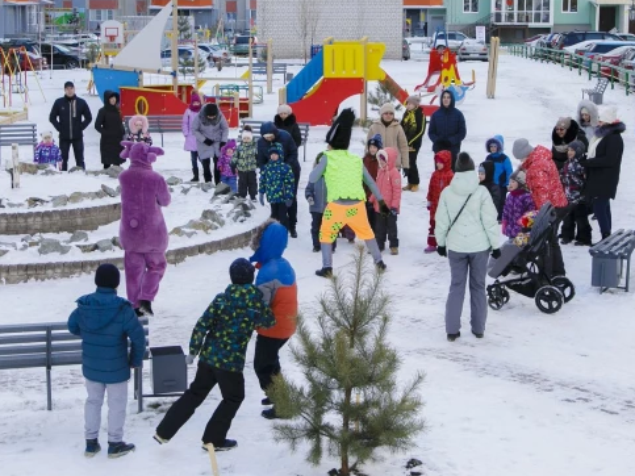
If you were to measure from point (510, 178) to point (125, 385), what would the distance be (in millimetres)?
5206

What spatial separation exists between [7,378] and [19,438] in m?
1.52

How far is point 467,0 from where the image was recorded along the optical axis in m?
73.3

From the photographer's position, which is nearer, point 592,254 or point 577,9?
point 592,254

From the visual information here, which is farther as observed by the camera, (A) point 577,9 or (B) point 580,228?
(A) point 577,9

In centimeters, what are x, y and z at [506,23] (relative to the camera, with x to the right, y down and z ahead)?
(1081, -1227, 7040)

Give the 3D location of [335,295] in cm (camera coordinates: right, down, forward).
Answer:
(10, 32, 697)

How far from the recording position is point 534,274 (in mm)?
11052

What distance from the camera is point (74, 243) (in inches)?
506

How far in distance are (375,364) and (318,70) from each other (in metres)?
18.5

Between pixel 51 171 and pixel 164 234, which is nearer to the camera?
pixel 164 234

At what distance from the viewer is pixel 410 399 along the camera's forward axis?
6916 millimetres

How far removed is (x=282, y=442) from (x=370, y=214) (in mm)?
6001

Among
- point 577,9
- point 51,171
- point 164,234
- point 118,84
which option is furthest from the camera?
point 577,9

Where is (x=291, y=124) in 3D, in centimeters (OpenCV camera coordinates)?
(-31, -135, 1472)

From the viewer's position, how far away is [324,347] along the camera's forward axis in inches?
268

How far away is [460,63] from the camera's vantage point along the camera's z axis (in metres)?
45.4

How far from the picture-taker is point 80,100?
57.7 ft

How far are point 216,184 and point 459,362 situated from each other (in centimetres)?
770

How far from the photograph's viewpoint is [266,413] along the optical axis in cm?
801

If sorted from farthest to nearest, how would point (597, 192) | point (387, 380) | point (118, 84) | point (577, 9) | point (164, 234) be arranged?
point (577, 9) > point (118, 84) > point (597, 192) > point (164, 234) > point (387, 380)

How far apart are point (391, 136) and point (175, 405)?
8320 millimetres

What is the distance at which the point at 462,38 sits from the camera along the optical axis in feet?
187
